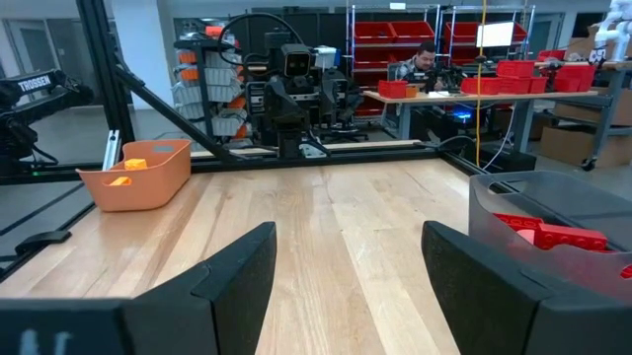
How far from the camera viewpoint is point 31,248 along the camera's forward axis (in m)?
0.452

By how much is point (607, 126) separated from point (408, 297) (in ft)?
11.853

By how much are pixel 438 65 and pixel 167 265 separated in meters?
2.686

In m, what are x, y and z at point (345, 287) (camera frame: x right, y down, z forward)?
(0.030, 0.120, 0.355)

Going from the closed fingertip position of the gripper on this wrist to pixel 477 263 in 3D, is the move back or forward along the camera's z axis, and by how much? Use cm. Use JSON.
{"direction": "back", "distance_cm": 3.5}

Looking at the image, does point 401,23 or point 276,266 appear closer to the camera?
point 276,266

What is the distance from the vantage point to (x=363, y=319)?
310mm

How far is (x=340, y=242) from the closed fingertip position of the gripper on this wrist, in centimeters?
34.0

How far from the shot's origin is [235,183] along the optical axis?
0.653 meters

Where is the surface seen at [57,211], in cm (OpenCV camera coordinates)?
(-46.8, 5.8, 56.9)

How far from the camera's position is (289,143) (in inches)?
28.70

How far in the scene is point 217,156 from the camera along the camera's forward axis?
71.1 centimetres

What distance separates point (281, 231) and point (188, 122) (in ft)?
1.215

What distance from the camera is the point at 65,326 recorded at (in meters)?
0.036

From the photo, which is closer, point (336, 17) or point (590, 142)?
point (590, 142)

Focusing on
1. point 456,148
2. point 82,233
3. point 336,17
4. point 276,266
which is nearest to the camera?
point 276,266

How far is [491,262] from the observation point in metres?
0.073

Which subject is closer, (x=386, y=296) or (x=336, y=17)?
(x=386, y=296)

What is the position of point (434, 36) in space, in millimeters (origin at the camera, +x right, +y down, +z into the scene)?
(1362, -1677, 3746)

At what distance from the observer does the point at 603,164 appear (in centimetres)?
299.0

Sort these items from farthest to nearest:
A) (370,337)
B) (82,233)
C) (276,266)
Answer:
(82,233)
(276,266)
(370,337)

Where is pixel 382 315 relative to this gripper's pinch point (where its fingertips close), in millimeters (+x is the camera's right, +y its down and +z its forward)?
(53, 115, 206)

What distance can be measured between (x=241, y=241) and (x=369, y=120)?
13.070 ft

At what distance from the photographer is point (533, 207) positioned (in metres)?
0.449

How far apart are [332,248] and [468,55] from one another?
3.985m

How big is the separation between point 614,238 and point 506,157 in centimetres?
271.3

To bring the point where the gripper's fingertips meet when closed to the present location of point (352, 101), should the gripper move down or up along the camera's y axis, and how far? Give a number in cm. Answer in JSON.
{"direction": "up", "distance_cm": 16.4}
